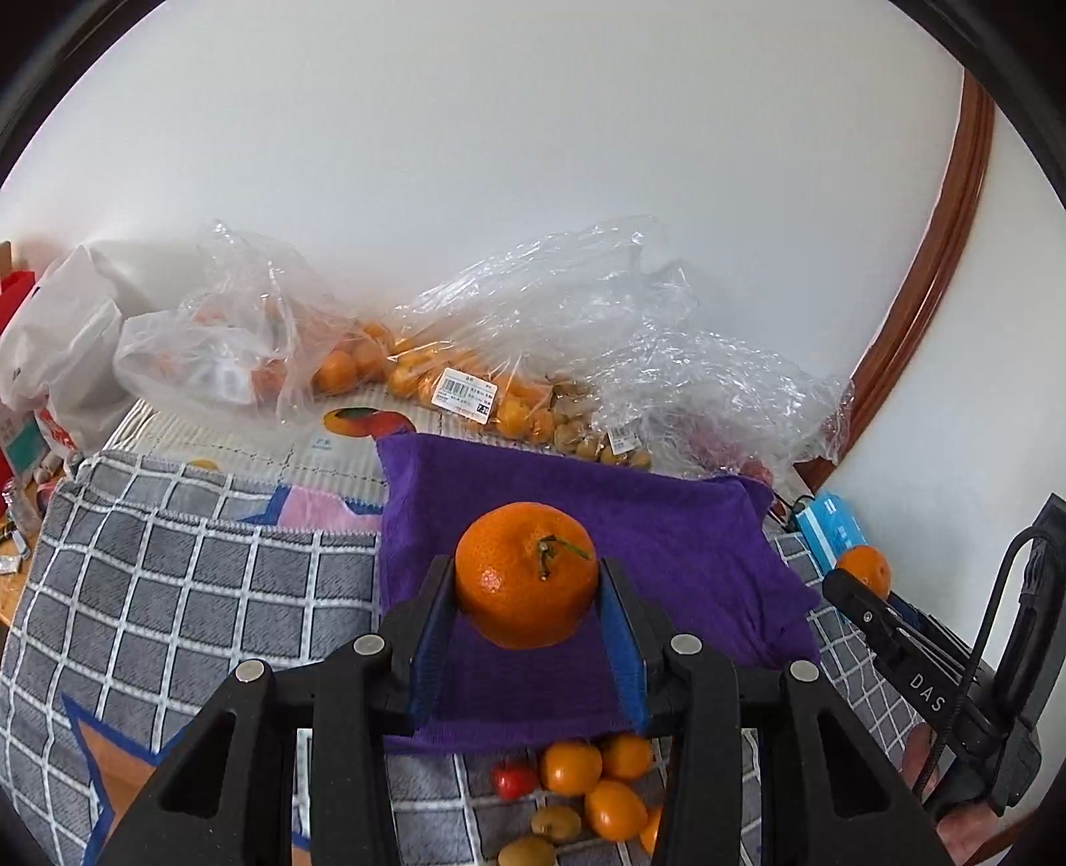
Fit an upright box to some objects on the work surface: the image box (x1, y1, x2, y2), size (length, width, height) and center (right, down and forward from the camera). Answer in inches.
1. red cherry tomato: [492, 761, 539, 800]; [0.8, 0.8, 0.7]; [-0.4, 6.8, 5.9] in

